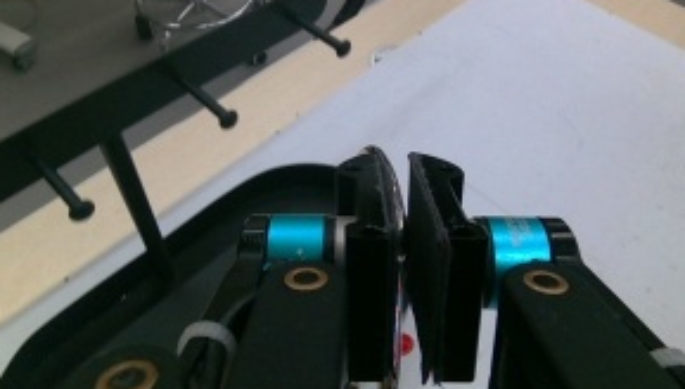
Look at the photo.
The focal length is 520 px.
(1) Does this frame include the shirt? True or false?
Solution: False.
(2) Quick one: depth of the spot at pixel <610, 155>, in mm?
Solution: I'd estimate 456 millimeters.
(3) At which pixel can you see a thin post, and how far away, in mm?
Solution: <136, 205>, 280 millimeters
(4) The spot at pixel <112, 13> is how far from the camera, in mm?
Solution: Approximately 1557 millimeters.
